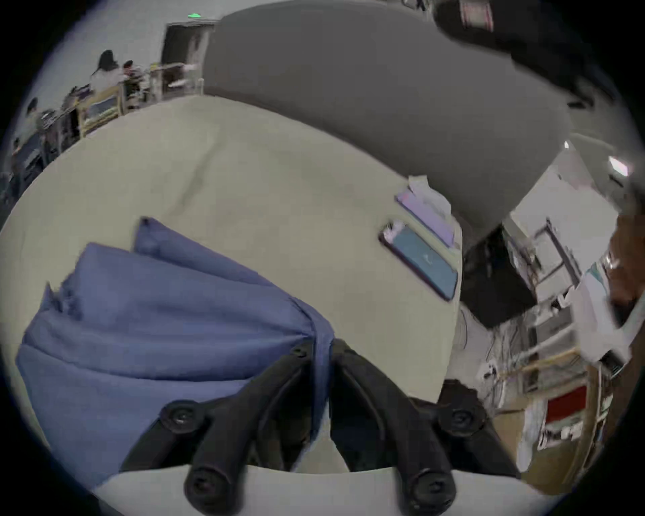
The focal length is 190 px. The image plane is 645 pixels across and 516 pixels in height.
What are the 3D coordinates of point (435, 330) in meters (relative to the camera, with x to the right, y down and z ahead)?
(0.149, 0.095, 0.214)

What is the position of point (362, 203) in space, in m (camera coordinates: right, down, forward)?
(0.069, -0.096, 0.317)

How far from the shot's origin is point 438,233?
346 mm

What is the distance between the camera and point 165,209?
19.6cm

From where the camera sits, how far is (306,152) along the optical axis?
1.247 feet

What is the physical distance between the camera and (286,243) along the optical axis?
0.730 ft

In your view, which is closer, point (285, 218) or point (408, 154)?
point (285, 218)

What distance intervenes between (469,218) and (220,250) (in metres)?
0.60

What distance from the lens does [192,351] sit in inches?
4.22

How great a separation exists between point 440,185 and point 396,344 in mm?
457

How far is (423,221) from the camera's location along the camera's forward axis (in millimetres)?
348

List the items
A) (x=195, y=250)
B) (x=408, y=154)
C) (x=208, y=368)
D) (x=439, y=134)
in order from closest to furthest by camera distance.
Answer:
(x=208, y=368)
(x=195, y=250)
(x=439, y=134)
(x=408, y=154)

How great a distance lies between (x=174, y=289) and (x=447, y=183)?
59.3 cm

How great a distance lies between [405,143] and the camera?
1.369ft

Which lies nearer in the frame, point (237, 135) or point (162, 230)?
point (162, 230)

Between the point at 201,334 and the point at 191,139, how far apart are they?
0.44 metres

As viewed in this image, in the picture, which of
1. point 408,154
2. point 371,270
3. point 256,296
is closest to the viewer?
point 256,296

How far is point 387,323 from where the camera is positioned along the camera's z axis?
0.656 feet

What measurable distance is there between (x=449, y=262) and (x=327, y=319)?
0.27 meters

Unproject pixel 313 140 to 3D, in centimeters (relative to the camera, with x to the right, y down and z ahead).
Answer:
(-2.4, -30.7, 43.5)

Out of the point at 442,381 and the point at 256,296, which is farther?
the point at 442,381

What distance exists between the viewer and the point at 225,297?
0.14m

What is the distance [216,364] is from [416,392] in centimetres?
19.7
